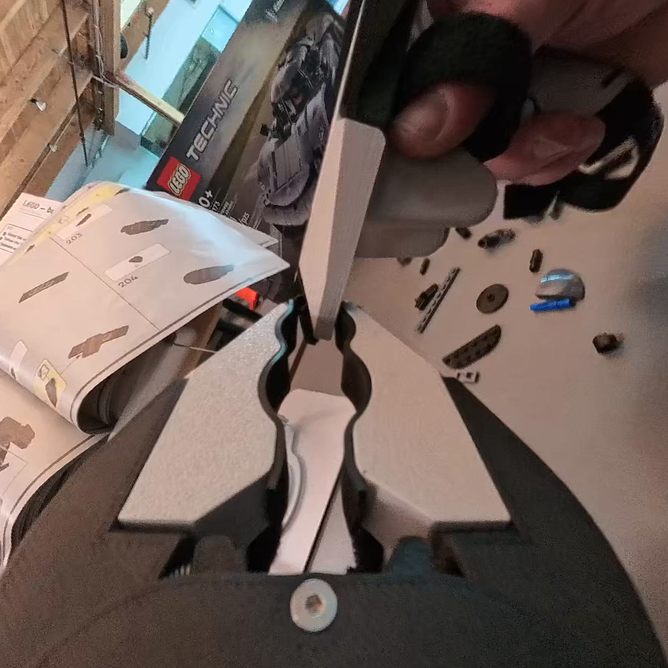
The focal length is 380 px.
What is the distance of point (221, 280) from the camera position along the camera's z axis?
12.24 inches

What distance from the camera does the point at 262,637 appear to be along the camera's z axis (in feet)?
0.147

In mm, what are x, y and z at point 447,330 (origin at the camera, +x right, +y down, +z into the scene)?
(90, -3, 309)

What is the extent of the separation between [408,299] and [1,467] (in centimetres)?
34.6

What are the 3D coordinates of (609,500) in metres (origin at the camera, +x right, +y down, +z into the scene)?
(0.123, 0.075, 0.173)

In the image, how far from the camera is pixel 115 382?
0.264 meters

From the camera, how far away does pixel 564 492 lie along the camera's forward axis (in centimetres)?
6.9

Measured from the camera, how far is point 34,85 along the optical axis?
4.518 meters

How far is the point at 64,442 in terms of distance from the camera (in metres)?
0.258

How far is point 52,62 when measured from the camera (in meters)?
4.634

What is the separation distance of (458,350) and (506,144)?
176 mm

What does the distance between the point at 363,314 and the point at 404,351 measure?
2.3 cm

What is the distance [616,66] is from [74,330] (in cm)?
33.7

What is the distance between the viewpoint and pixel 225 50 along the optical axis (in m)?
0.476

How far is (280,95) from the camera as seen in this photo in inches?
20.16

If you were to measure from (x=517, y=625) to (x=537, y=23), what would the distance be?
14.9 cm

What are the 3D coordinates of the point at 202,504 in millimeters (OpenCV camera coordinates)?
(-23, 30, 64)
